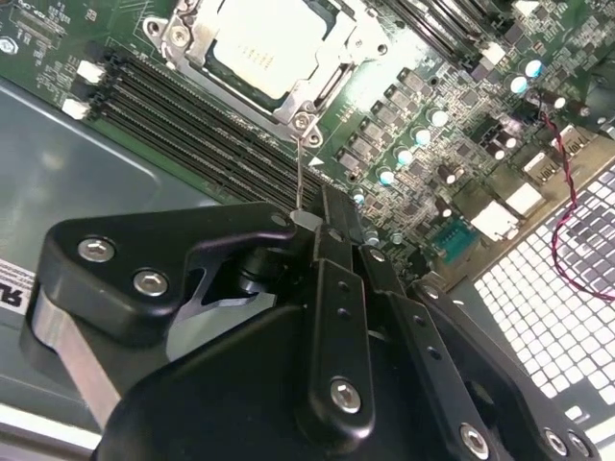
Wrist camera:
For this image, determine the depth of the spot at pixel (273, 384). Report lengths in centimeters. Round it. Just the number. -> 7
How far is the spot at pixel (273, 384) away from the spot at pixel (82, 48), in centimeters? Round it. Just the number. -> 19
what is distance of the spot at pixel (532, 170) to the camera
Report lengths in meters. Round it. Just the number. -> 0.21
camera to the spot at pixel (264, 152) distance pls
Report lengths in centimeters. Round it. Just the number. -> 21
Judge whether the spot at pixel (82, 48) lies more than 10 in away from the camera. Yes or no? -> No
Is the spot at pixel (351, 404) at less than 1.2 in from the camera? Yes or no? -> No
